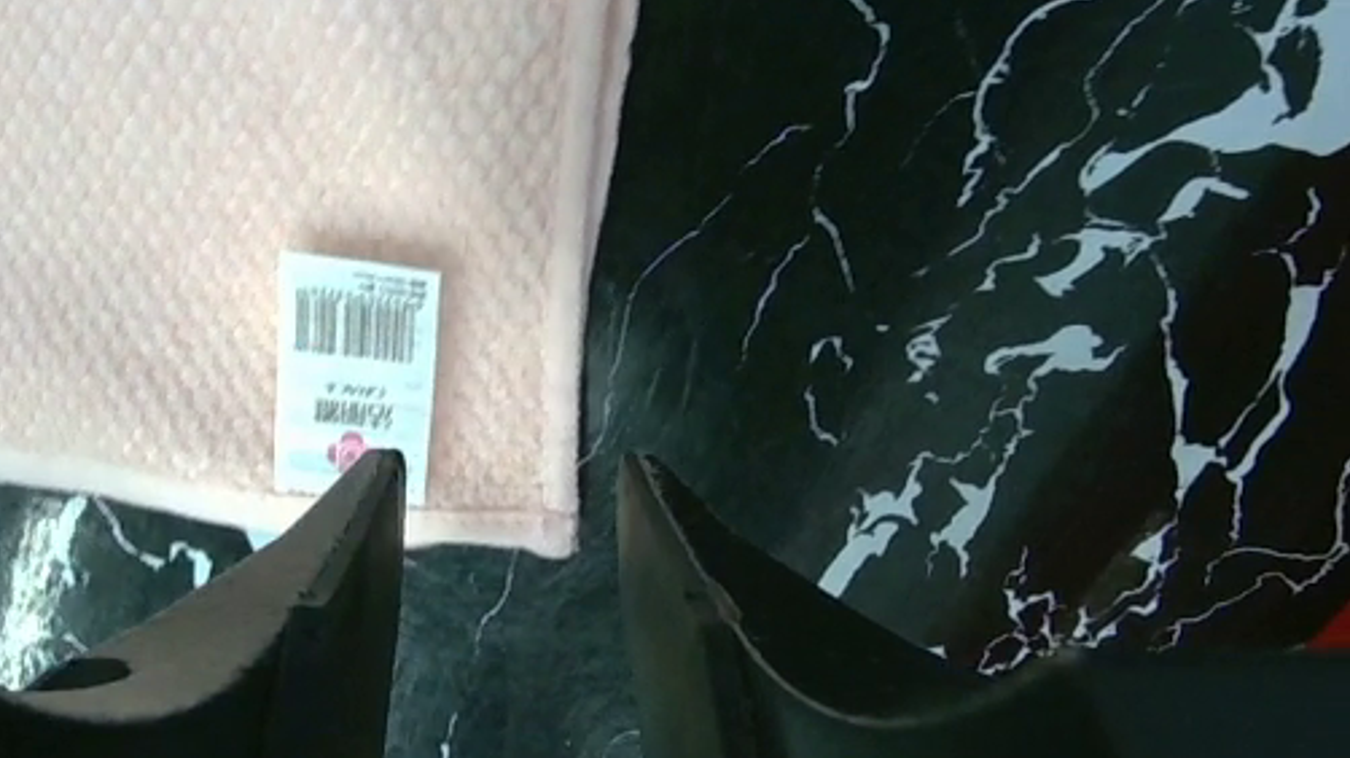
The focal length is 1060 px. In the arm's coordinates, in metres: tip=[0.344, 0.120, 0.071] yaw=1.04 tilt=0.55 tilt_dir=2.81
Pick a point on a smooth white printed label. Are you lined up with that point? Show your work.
Smooth white printed label: at (356, 374)
Going straight down, the gripper lands at: (548, 344)
Offset right in the image ≈ -0.037 m
Offset up in the image ≈ -0.006 m
Image right, in the arm's axes = (cos(yaw), sin(yaw)) = (cos(1.04), sin(1.04)) = (0.506, 0.862)
Image up, in the arm's axes = (-sin(yaw), cos(yaw)) = (-0.862, 0.506)
Move = offset right × image right + offset up × image up = -0.037 × (0.506, 0.862) + (-0.006) × (-0.862, 0.506) = (-0.014, -0.035) m
New position = tip + move = (0.344, 0.120) + (-0.014, -0.035) = (0.330, 0.085) m
Length of the move = √((-0.014)² + (-0.035)²) = 0.038 m
Lined up (within 0.02 m)? 0.038 ≥ 0.02, so no
